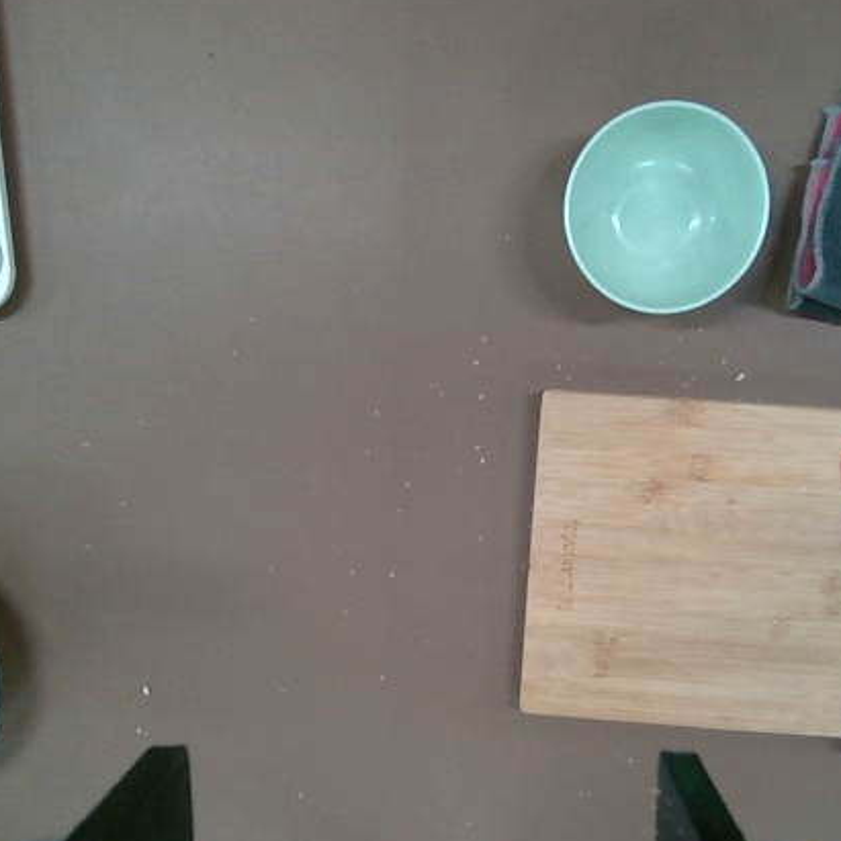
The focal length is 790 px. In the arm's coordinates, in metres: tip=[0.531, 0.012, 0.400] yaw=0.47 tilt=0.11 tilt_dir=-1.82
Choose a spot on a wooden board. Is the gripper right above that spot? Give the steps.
Wooden board: pixel (698, 541)
Where the gripper would land: (504, 454)
Offset right in the picture ≈ 0.134 m
Offset up in the picture ≈ -0.059 m
Picture right, in the arm's axes = (cos(yaw), sin(yaw)) = (cos(0.47), sin(0.47)) = (0.892, 0.453)
Picture up, in the arm's axes = (-sin(yaw), cos(yaw)) = (-0.453, 0.892)
Move = offset right × picture right + offset up × picture up = 0.134 × (0.892, 0.453) + (-0.059) × (-0.453, 0.892) = (0.146, 0.008) m
Goal = tip + move = (0.531, 0.012) + (0.146, 0.008) = (0.677, 0.020) m
Distance to move = √(0.146² + 0.008²) = 0.146 m
Lined up (within 0.02 m)? 0.146 ≥ 0.02, so no
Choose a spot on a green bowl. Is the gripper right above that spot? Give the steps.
Green bowl: pixel (668, 193)
Where the gripper would land: (504, 454)
Offset right in the picture ≈ 0.105 m
Offset up in the picture ≈ 0.169 m
Picture right, in the arm's axes = (cos(yaw), sin(yaw)) = (cos(0.47), sin(0.47)) = (0.892, 0.453)
Picture up, in the arm's axes = (-sin(yaw), cos(yaw)) = (-0.453, 0.892)
Move = offset right × picture right + offset up × picture up = 0.105 × (0.892, 0.453) + 0.169 × (-0.453, 0.892) = (0.017, 0.198) m
Goal = tip + move = (0.531, 0.012) + (0.017, 0.198) = (0.548, 0.210) m
Distance to move = √(0.017² + 0.198²) = 0.199 m
Lined up (within 0.02 m)? 0.199 ≥ 0.02, so no
